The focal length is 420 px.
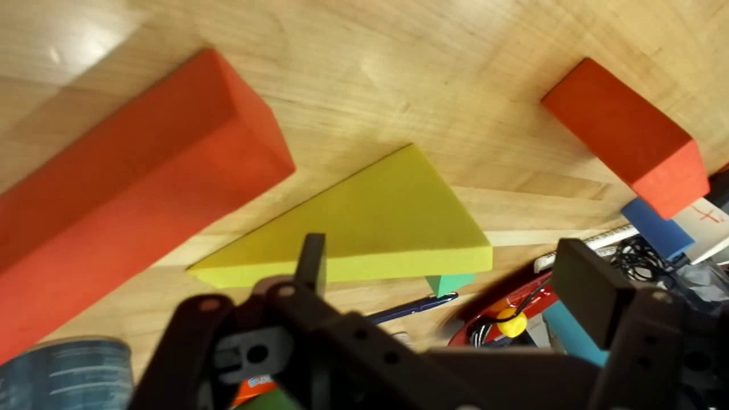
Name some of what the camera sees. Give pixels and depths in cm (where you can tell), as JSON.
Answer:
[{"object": "red arch block", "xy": [627, 131], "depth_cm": 22.2}, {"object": "long red block", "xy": [142, 177], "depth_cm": 12.4}, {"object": "yellow triangular block", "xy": [369, 222], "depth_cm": 21.8}, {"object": "green block", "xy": [449, 282]}]

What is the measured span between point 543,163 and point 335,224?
0.628 ft

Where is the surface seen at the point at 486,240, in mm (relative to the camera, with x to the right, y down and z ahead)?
(57, 16, 196)

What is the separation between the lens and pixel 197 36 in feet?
0.455

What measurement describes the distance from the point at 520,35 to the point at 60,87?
19.3 centimetres

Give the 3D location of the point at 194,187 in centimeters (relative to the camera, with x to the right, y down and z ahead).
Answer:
(-5.5, -0.6, 13.4)

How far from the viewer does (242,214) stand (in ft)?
0.725

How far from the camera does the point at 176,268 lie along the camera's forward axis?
23.3cm

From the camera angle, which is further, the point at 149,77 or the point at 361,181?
the point at 361,181

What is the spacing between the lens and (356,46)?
16.8cm

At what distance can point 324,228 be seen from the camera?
22.5cm

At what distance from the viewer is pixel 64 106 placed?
0.453ft

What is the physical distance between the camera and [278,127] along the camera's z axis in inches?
6.59

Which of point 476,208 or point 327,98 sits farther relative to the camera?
point 476,208

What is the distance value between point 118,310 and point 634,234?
2.255 feet

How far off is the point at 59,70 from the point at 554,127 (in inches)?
10.94

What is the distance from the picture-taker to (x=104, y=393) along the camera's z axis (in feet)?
0.801

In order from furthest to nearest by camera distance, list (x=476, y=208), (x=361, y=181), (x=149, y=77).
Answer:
(x=476, y=208), (x=361, y=181), (x=149, y=77)
